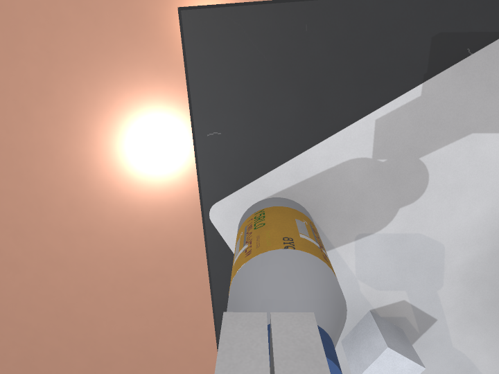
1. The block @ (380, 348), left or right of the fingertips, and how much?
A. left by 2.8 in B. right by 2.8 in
B
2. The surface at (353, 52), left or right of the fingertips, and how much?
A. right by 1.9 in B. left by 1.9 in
A
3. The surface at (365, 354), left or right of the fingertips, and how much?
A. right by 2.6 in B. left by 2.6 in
A
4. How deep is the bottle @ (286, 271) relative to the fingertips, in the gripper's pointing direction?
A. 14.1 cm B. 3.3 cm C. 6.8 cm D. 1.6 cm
B
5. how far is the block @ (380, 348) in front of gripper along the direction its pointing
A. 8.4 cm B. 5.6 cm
A
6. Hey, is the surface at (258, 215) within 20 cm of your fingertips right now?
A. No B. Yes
B
